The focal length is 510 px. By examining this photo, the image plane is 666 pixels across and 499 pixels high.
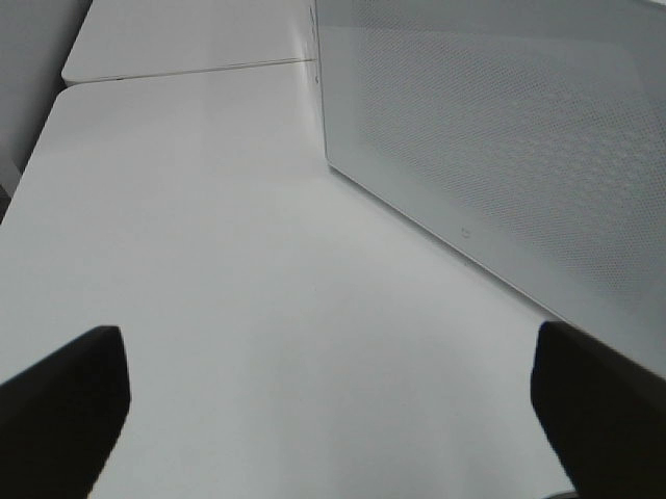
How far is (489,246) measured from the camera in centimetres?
41.0

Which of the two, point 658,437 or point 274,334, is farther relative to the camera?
point 274,334

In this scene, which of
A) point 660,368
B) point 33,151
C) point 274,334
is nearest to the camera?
point 660,368

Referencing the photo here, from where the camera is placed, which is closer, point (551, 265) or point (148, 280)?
point (551, 265)

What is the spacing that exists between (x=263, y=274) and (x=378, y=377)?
136 millimetres

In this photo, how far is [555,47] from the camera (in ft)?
0.910

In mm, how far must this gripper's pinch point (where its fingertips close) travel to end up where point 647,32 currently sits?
224

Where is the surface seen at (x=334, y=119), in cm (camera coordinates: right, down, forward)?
(0.3, -10.0, 47.4)

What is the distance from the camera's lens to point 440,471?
337 mm

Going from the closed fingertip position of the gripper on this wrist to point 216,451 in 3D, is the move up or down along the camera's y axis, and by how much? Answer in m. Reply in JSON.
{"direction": "down", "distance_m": 0.122}

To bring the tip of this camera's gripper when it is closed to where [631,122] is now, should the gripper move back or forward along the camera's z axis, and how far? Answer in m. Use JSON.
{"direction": "forward", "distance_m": 0.147}

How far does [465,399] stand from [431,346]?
0.046 metres

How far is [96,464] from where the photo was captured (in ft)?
0.347

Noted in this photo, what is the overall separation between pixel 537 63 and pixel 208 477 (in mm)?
328

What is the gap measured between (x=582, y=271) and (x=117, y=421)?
32.0cm

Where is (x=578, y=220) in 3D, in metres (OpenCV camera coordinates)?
(0.156, -0.004, 0.328)

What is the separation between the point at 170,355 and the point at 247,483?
119 millimetres

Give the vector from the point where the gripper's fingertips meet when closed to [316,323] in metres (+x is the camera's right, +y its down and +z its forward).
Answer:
(-0.011, 0.047, 0.295)

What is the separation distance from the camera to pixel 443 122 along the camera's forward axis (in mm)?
370

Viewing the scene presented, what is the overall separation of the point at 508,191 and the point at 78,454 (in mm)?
320

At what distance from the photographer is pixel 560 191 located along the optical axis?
32.6 centimetres

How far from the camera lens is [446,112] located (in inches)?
14.28

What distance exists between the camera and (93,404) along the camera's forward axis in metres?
0.104

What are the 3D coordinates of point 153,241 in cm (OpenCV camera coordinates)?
(-16.7, 1.4, 48.5)

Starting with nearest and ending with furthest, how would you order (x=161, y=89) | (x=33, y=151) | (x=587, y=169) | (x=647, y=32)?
(x=647, y=32)
(x=587, y=169)
(x=33, y=151)
(x=161, y=89)

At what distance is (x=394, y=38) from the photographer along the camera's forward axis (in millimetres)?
362
